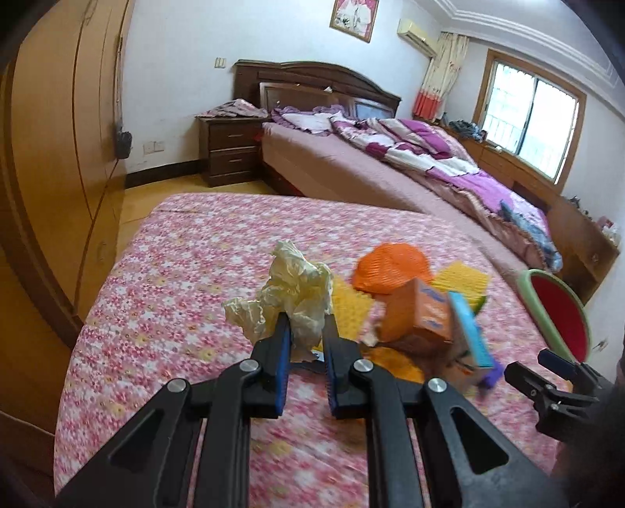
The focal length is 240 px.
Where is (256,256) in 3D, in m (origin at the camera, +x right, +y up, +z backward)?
(-0.060, 0.003, -0.266)

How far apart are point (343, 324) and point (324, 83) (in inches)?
94.39

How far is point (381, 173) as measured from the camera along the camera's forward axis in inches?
39.95

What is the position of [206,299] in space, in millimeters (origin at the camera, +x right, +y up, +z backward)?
(-96, -38, -207)

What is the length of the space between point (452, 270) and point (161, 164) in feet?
6.711

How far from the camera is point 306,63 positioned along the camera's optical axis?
64.32 inches

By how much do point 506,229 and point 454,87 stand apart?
332.5 cm

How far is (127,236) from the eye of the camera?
1.067 m

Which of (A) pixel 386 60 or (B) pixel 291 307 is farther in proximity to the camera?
(A) pixel 386 60

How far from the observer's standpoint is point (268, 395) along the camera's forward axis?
0.066 m

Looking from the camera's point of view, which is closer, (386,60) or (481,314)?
(481,314)

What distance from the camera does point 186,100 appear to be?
136.3 centimetres

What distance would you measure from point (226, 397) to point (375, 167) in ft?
3.892

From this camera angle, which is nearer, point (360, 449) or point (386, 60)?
point (360, 449)

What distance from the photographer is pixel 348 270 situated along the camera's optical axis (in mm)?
271

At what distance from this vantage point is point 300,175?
1340 mm

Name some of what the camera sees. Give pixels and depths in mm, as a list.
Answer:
- floral bench (188, 281): 217 mm
- boxes (426, 317): 164 mm
- crumpled cream paper wad (291, 299): 125 mm

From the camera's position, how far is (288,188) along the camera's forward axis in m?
1.513
